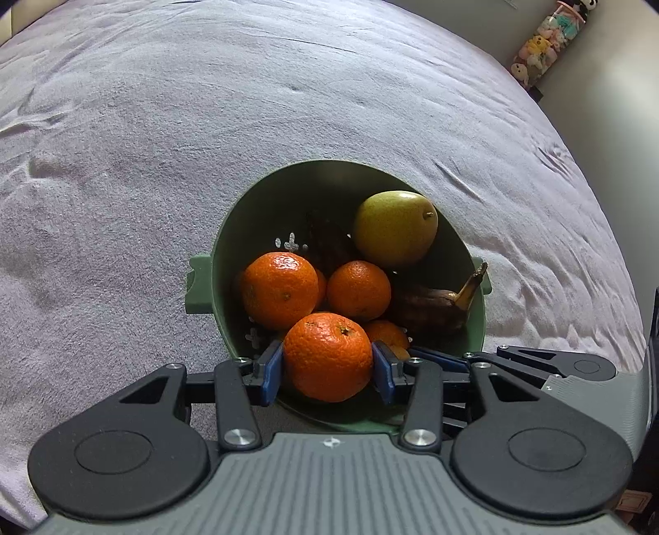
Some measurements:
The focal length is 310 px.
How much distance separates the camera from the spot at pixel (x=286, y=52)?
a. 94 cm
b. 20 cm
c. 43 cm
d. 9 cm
c
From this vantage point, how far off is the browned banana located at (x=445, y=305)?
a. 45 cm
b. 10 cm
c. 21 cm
c
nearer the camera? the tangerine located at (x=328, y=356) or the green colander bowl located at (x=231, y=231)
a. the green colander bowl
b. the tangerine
b
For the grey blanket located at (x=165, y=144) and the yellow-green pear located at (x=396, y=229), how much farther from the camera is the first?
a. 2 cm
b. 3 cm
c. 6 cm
c
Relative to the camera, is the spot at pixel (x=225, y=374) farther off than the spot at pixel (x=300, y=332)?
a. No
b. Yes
a
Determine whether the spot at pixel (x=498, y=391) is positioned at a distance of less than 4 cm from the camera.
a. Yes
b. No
b
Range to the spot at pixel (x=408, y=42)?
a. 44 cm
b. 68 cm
b
